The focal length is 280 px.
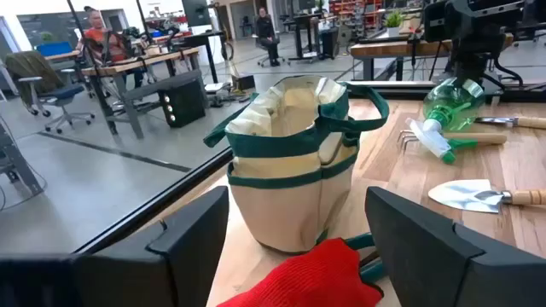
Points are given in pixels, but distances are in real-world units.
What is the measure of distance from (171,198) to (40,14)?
18.931ft

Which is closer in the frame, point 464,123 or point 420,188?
point 420,188

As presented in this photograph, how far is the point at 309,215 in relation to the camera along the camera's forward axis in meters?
0.264

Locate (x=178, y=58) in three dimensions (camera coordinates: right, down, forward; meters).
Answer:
(-1.215, -1.235, 3.484)

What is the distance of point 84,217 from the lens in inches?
77.50

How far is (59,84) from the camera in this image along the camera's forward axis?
3.880 m

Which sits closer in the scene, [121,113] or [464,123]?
[464,123]

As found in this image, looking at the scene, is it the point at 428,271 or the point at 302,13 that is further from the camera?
the point at 302,13

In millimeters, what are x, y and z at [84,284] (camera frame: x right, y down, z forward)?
(-25, 17, 36)

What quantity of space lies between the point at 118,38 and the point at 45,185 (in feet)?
5.856

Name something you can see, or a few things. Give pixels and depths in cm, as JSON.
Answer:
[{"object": "gardening bag", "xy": [286, 182], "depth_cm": 24.2}]

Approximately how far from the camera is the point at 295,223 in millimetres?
263

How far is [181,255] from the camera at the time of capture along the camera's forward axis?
6.4 cm

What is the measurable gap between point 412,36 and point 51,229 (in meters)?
2.620

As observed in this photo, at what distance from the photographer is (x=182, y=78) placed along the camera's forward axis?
3.492 metres

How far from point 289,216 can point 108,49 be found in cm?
368.7

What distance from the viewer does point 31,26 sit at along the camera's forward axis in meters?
4.274

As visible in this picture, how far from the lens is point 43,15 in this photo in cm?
437.8
